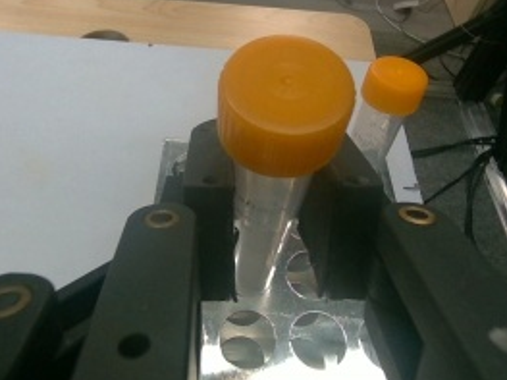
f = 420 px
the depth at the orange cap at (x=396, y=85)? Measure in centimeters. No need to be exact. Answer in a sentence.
The orange cap at (x=396, y=85) lies at roughly 14 centimeters from the camera.

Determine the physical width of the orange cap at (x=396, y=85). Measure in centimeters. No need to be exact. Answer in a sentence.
The real-world width of the orange cap at (x=396, y=85) is close to 2 centimeters.

